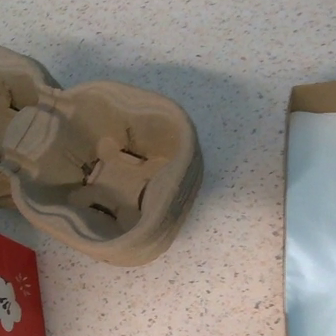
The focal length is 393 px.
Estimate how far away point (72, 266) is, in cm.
31.5
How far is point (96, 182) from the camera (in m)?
0.275
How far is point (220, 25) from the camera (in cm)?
35.1
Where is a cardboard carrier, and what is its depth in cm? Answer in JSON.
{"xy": [60, 156], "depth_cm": 25.5}
